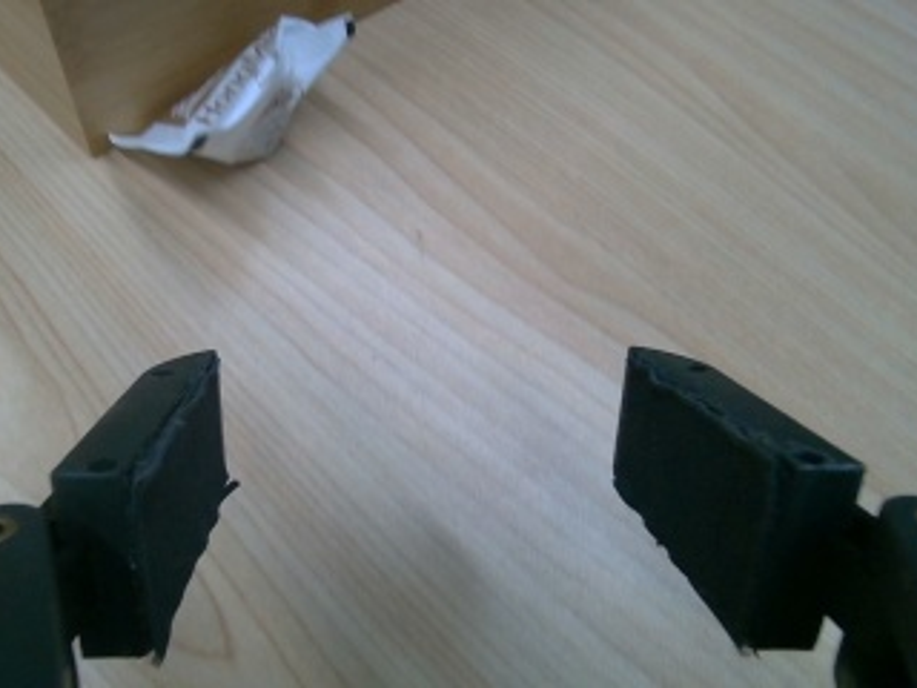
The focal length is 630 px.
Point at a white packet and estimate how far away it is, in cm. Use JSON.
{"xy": [227, 121], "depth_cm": 14.6}
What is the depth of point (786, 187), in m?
0.199
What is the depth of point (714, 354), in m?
0.164
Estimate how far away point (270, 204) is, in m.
0.165
